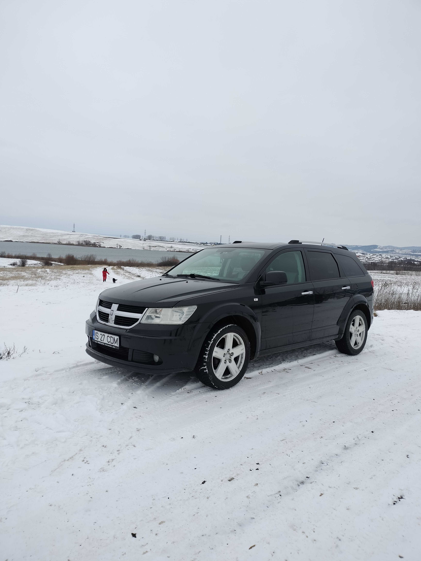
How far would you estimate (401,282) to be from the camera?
29.0 metres

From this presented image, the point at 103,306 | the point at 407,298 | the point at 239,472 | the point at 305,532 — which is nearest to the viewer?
the point at 305,532

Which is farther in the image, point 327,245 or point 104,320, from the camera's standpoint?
point 327,245

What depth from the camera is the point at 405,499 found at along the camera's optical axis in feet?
7.85

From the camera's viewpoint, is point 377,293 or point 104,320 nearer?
point 104,320

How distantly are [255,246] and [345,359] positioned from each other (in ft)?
7.60

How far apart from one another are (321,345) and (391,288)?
51.3 feet

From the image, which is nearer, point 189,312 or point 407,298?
point 189,312

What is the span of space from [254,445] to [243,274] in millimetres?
2292

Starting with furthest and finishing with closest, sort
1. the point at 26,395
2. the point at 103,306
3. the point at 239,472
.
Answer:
1. the point at 103,306
2. the point at 26,395
3. the point at 239,472

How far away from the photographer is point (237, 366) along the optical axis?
4344 millimetres

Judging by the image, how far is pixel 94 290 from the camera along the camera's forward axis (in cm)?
1580

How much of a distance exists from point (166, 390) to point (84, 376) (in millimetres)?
1121

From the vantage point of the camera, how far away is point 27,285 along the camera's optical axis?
17250mm

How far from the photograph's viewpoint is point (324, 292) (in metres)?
5.39

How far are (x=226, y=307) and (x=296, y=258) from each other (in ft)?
5.54

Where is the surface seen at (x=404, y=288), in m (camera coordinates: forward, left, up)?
(21.06, -11.49, -0.48)

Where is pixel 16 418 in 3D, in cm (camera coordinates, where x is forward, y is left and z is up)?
(329, 179, -128)

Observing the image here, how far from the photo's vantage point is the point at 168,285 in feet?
15.2

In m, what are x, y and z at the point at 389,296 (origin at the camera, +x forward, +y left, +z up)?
(15.94, -8.02, -0.71)

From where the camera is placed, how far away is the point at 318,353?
5922 mm

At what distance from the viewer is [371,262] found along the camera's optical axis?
61.8 meters

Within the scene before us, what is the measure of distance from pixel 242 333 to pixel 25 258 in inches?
2046
